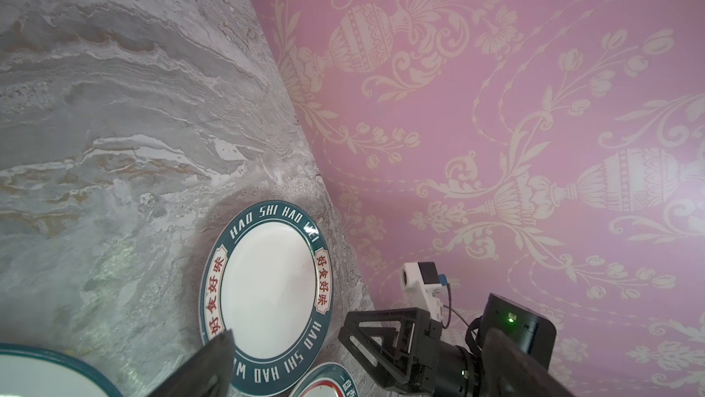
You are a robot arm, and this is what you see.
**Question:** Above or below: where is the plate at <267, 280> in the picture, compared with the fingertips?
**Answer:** above

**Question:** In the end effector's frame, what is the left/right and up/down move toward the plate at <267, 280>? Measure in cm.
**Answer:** 9.7 to the left, then 11.6 down

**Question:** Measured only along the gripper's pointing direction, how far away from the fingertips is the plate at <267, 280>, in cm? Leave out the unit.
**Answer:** 15.6

